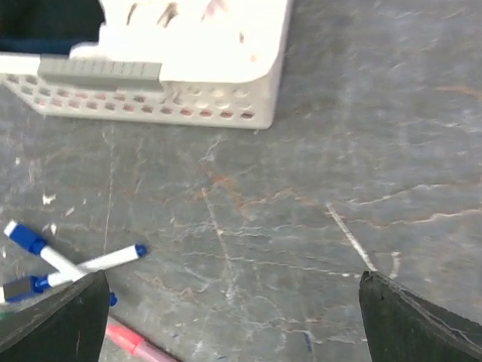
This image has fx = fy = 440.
### Work out how far the pink pen is from the camera's viewpoint.
1) 58.3 centimetres
2) 28.2 centimetres
2

### Measure the sideways offset of the pink pen from the jaws.
1) 7.3 centimetres to the right
2) 7.3 centimetres to the left
2

